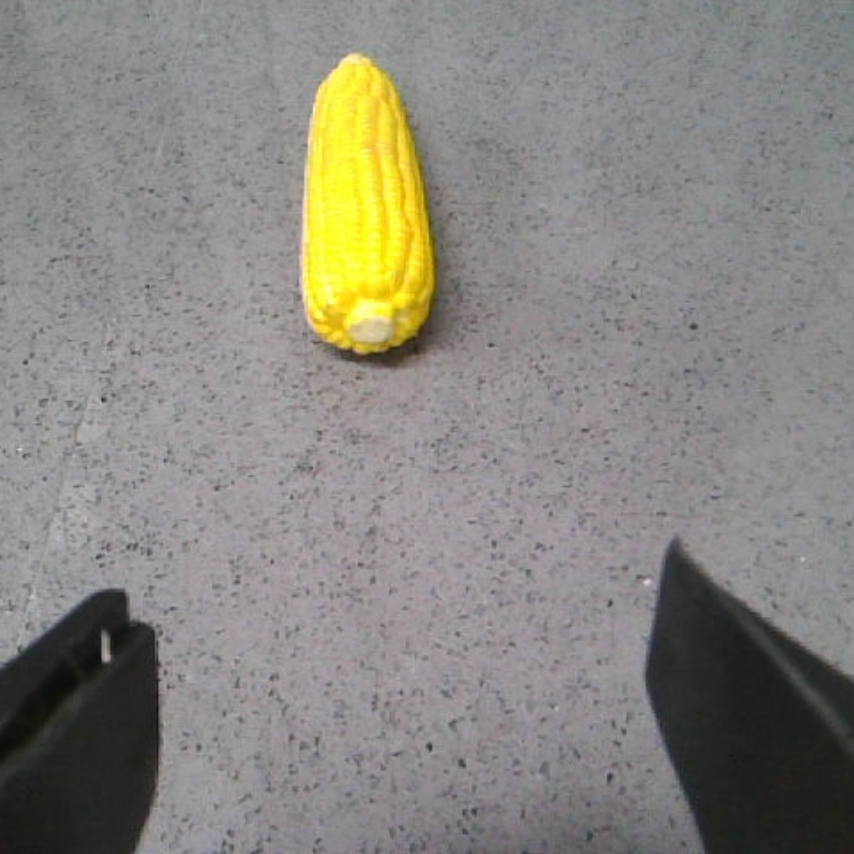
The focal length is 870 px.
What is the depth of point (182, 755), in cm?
25.5
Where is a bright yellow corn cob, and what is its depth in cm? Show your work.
Position in the image: (369, 248)
Edges: (305, 203), (424, 203)
Apparent span = 424 - 305 = 119 px
Real span ~ 4.8 cm
Distance from the camera = focal length * real span / apparent span = 870 * 4.8 / 119 = 35.1 cm
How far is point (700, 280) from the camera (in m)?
0.38
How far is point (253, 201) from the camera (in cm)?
40.8
